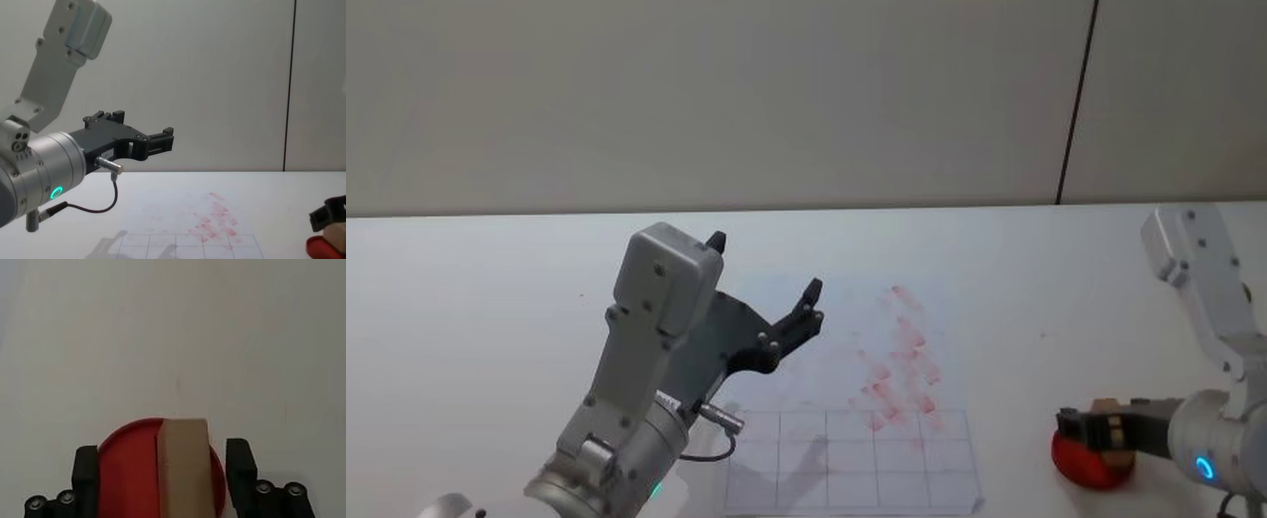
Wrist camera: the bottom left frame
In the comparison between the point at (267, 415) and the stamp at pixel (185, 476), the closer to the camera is the stamp at pixel (185, 476).
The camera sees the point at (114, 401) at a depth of 23 cm.
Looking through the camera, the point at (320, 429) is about 23 cm away.
